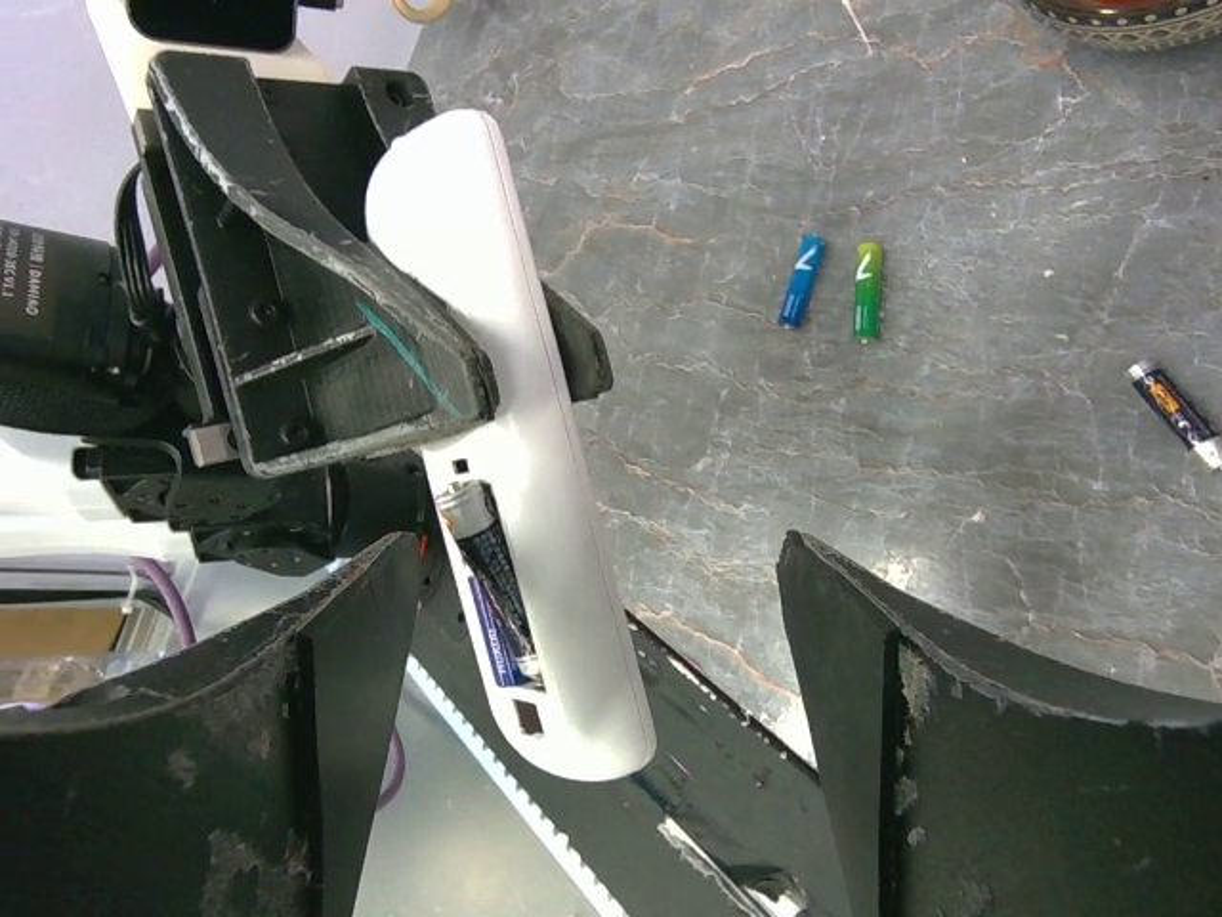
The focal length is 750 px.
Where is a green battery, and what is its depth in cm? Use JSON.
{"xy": [867, 285], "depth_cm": 31.8}
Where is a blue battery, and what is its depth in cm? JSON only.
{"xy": [795, 306], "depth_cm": 33.9}
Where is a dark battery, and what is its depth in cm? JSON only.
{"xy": [1159, 392], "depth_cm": 24.7}
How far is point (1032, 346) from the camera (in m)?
0.28
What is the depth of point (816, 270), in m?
0.34
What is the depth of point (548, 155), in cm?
47.2
